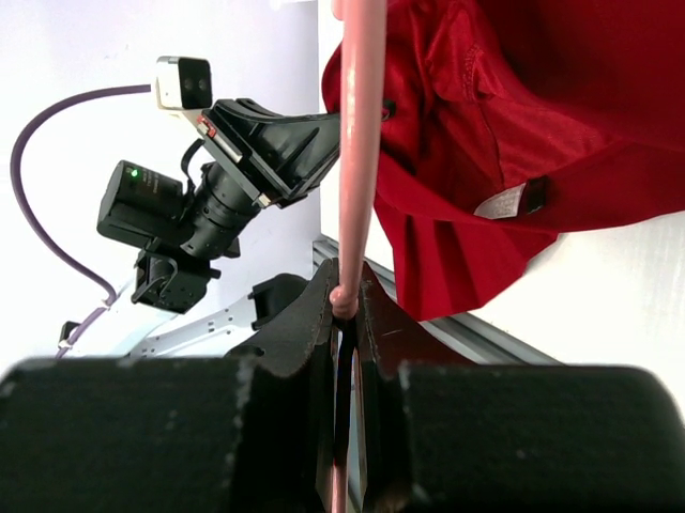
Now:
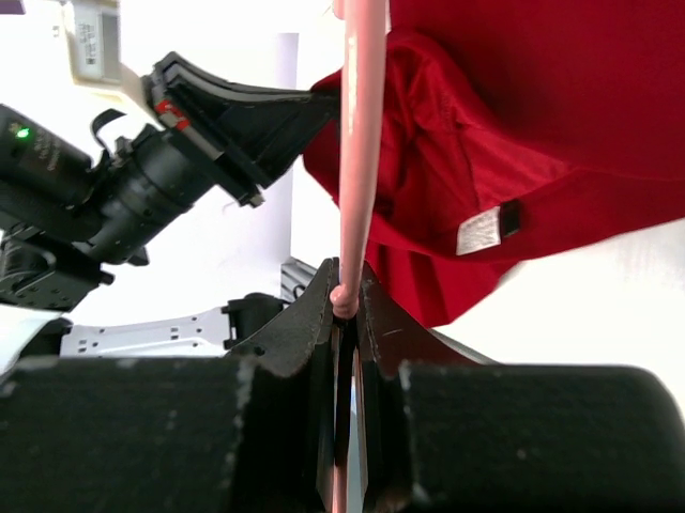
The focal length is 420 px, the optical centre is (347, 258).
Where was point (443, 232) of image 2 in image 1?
[468, 208]
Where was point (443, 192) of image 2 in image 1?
[467, 168]
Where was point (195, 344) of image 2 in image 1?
[228, 332]
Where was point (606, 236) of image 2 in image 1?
[648, 216]
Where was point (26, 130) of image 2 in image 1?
moved
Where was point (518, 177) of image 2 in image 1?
[548, 150]
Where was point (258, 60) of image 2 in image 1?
[278, 31]
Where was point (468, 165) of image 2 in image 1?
[492, 137]
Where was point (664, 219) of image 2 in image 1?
out of view
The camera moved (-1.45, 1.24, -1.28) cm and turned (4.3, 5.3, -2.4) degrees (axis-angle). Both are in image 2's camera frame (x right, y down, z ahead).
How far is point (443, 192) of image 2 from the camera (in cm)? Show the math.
In image 1: (467, 168)
Lens distortion: small
Without the rotation = (467, 168) rotated by (-4.3, -5.3, 2.4) degrees = (428, 206)
Parallax in x = 428 − 443 = -15 px
Pixels from centre = 428 − 347 = 81 px
Depth = (focal length × move right − pixels from centre × move ahead) ÷ parallax = (420 × (-1.45) − 81 × (-1.28)) ÷ (-15) = (-609 − (-103.68)) ÷ (-15) = -505.32 ÷ (-15) = 33.7 cm
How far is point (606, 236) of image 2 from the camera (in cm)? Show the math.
In image 1: (648, 216)
Lens distortion: small
Without the rotation = (648, 216) rotated by (-4.3, -5.3, 2.4) degrees = (593, 260)
Parallax in y = 260 − 236 = 24 px
Pixels from centre = 260 − 258 = 2 px
Depth = (focal length × move down − pixels from centre × move ahead) ÷ parallax = (420 × 1.24 − 2 × (-1.28)) ÷ 24 = (520.8 − (-2.56)) ÷ 24 = 523.36 ÷ 24 = 21.8 cm
